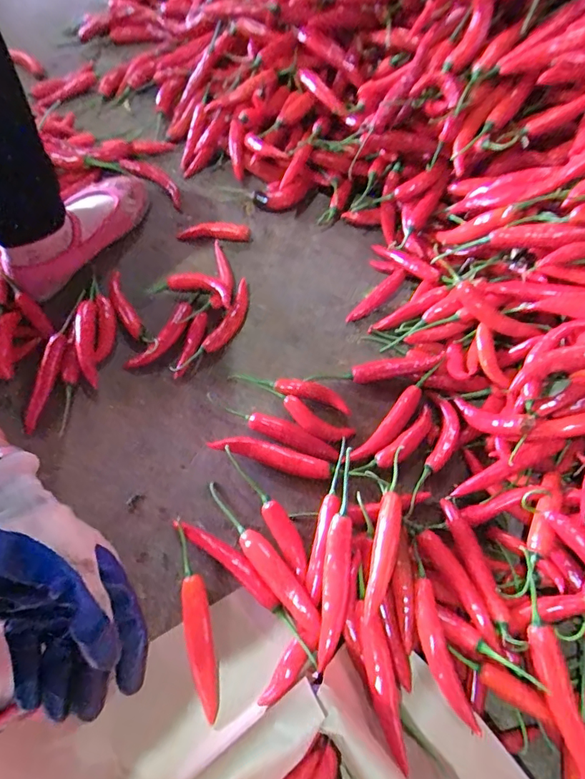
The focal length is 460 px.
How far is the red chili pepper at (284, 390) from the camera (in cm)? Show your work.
Edges: (232, 376), (350, 411)
Real size ≈ 14.3 cm
Size in pixels = √((350 - 232)² + (411 - 376)²) = 123 px
Distance from the camera = focal length · real size / size in pixels = 460 · 14.3 / 123 = 53.5 cm
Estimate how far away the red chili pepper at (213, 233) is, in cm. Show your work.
Edges: (179, 232), (251, 233)
Real size ≈ 9.8 cm
Size in pixels = √((251 - 179)² + (233 - 232)²) = 72 px
Distance from the camera = focal length · real size / size in pixels = 460 · 9.8 / 72 = 62.6 cm
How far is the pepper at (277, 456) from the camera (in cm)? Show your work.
Edges: (215, 441), (329, 478)
Real size ≈ 13.0 cm
Size in pixels = √((329 - 215)² + (478 - 441)²) = 120 px
Distance from the camera = focal length · real size / size in pixels = 460 · 13.0 / 120 = 49.8 cm
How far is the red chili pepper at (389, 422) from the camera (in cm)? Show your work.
Edges: (419, 388), (355, 462)
Real size ≈ 11.1 cm
Size in pixels = √((419 - 355)² + (462 - 388)²) = 98 px
Distance from the camera = focal length · real size / size in pixels = 460 · 11.1 / 98 = 52.1 cm
